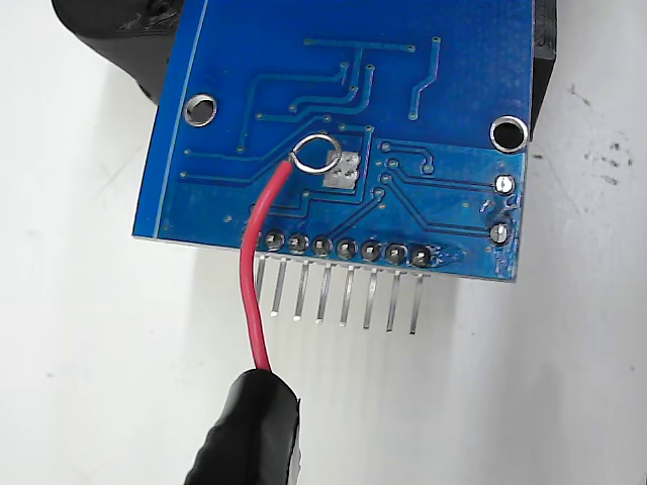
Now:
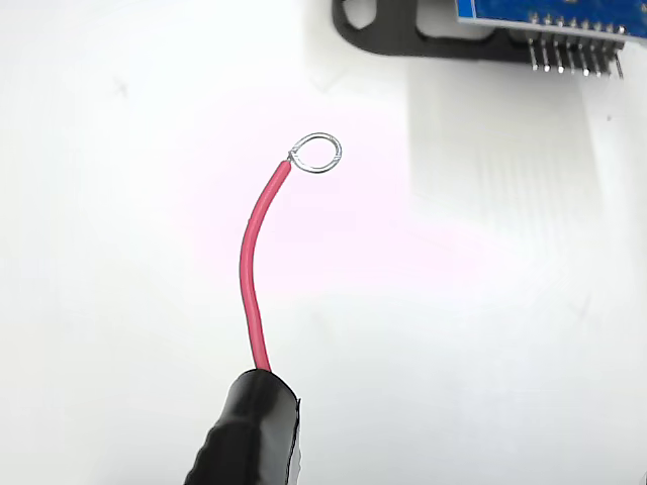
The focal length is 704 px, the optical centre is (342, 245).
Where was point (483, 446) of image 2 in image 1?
out of view
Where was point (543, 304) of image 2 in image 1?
out of view
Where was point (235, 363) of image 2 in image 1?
out of view
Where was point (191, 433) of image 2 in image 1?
out of view
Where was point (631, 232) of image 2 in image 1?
[474, 443]
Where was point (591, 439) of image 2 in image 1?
out of view
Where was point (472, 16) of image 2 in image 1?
[153, 235]
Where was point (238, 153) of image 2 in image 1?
[23, 273]
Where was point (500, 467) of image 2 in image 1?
out of view
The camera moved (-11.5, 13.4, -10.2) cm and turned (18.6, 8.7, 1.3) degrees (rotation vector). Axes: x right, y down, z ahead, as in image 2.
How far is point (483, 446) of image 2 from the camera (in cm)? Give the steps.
Same point in image 1: out of view, so can't triangulate
Depth: about 24.6 cm
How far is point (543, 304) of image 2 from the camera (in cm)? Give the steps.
Same point in image 1: out of view, so can't triangulate
Depth: about 27.3 cm
